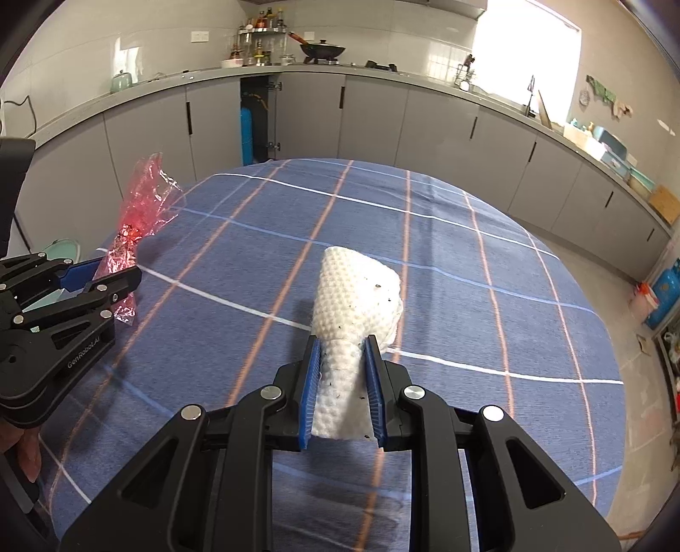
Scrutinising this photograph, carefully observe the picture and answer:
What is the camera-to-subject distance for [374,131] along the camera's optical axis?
145.9cm

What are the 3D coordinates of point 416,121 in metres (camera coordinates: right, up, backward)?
(0.463, 0.955, -1.341)

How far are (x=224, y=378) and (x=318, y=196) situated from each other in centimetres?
23.4

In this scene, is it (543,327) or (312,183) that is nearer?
(543,327)

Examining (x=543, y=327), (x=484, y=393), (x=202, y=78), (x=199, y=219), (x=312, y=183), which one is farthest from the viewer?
(x=202, y=78)

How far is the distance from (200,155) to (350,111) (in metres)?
0.943

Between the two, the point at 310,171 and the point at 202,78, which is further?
the point at 202,78

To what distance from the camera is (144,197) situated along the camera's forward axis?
5.89 inches

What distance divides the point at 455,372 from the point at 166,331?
0.686 feet

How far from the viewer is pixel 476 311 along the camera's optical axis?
8.03 inches

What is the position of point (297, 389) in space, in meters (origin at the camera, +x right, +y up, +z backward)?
(-0.014, -0.036, -0.079)

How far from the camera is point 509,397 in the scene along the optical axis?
14.6 centimetres

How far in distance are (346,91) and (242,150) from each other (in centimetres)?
73.9

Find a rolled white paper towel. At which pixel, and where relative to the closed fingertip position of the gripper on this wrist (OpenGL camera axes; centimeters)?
[357,292], offset (0.7, 2.9, -0.4)

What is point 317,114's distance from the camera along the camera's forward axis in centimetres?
145.3

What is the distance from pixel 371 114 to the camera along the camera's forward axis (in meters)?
1.386

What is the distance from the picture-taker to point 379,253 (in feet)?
0.807

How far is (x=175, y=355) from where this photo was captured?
0.148m
